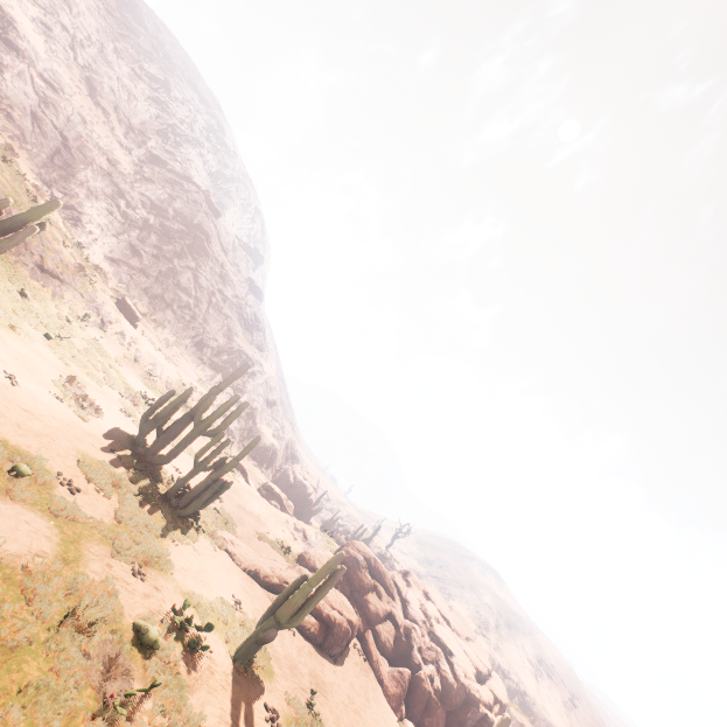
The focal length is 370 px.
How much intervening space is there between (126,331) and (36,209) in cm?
1482

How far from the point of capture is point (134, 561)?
8712 mm

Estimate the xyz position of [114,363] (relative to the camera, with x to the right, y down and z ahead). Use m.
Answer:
(-15.25, -0.01, 22.62)

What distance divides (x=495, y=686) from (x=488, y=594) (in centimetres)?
5756

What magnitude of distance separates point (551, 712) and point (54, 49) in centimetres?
10550

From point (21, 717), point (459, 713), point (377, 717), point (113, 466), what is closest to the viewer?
point (21, 717)

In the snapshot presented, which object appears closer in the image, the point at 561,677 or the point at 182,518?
the point at 182,518

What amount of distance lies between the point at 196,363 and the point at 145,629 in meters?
38.7

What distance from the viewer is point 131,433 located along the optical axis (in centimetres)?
1621

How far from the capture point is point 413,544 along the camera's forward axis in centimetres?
7767

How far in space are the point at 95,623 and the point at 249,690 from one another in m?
4.63

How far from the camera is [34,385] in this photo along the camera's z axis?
11597mm

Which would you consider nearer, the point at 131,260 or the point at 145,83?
the point at 131,260

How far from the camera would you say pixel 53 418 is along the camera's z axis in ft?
36.2

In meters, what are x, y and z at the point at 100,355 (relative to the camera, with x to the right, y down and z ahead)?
(-15.15, -0.48, 21.27)

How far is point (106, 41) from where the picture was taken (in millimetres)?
54635

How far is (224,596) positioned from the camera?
11319 mm

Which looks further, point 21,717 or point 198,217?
point 198,217

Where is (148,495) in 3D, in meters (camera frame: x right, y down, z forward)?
(-6.99, 4.27, 12.03)

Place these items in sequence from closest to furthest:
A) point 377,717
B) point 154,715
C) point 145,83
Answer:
point 154,715
point 377,717
point 145,83

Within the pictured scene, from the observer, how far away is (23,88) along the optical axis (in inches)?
1343

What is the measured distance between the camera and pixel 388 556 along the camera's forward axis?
57.7 m

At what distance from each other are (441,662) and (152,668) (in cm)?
1715
